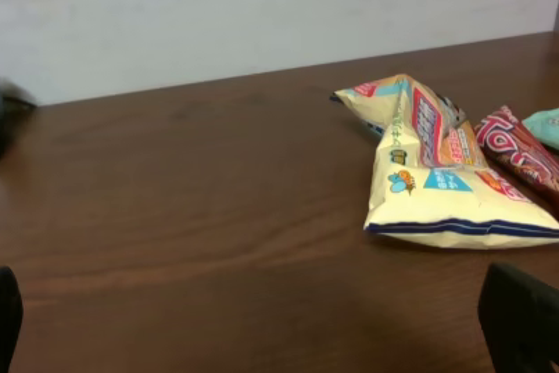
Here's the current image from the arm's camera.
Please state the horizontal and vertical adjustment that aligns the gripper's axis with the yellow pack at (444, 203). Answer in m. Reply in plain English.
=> It's 0.123 m to the right and 0.077 m down in the gripper's frame.
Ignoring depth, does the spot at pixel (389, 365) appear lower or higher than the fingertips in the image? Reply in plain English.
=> The spot at pixel (389, 365) is lower in the image.
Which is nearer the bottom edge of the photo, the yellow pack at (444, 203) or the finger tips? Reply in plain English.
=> The finger tips are nearer the bottom of the photo than the yellow pack at (444, 203).
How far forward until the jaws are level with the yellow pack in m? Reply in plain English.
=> 0.167 m in the pointing direction.
